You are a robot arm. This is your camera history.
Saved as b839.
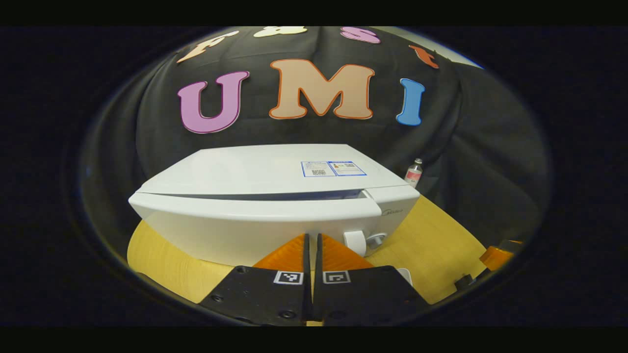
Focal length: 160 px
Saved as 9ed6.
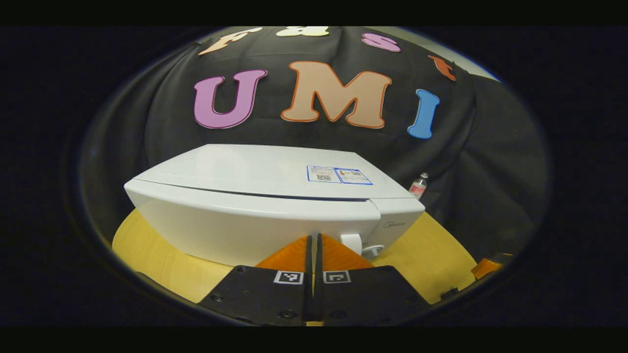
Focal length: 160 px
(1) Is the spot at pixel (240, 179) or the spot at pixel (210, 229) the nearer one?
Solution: the spot at pixel (210, 229)
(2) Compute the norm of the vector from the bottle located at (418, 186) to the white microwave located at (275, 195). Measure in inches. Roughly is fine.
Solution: 23 inches
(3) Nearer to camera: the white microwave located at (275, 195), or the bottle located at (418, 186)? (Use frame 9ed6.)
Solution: the white microwave
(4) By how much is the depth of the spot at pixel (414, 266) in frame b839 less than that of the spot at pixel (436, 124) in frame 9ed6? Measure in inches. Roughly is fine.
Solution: 7 inches
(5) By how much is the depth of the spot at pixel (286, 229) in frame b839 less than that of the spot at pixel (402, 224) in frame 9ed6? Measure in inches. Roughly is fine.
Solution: 1 inch
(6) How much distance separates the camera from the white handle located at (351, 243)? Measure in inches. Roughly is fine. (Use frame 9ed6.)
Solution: 6 inches
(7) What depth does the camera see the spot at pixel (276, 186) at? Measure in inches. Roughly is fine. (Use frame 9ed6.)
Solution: 7 inches
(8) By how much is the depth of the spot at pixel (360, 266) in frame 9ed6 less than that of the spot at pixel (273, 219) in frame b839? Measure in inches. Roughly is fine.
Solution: 2 inches
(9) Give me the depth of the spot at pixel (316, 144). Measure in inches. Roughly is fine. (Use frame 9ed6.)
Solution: 20 inches
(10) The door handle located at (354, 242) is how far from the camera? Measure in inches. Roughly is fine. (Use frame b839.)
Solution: 6 inches
